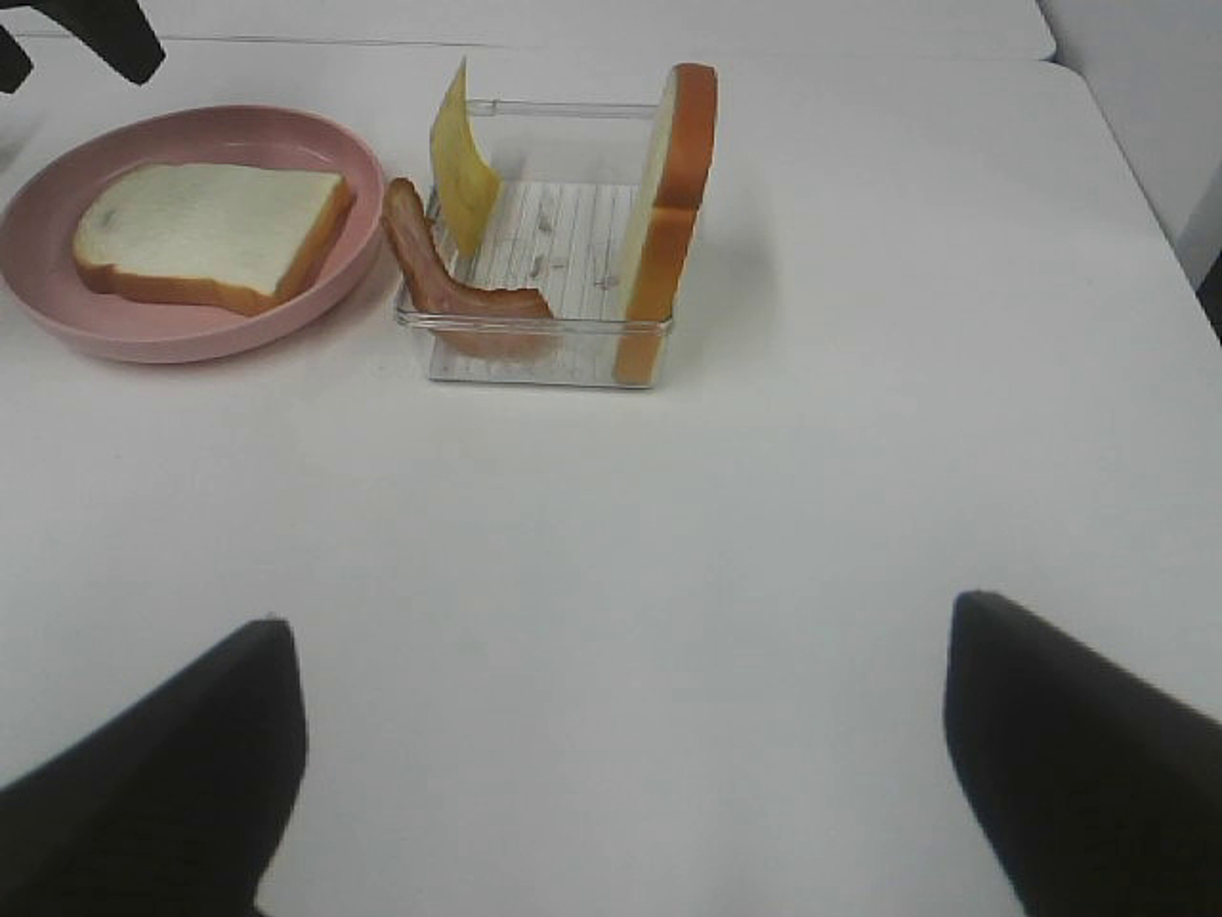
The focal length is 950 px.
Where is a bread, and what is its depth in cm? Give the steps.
Pixel: (210, 234)
Endpoints: (78, 226), (329, 247)
Size in the image = sqrt((329 - 78)**2 + (247 - 226)**2) = 252 px
Physical size ~ 13.4 cm
Distance from the camera = focal length * physical size / size in the image = 950 * 13.4 / 252 = 50.5 cm
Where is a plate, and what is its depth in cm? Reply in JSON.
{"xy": [111, 325], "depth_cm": 50.1}
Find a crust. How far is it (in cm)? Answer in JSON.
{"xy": [193, 291], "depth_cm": 50.1}
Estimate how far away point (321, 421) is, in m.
0.465
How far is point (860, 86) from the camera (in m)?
0.655
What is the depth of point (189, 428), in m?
0.462
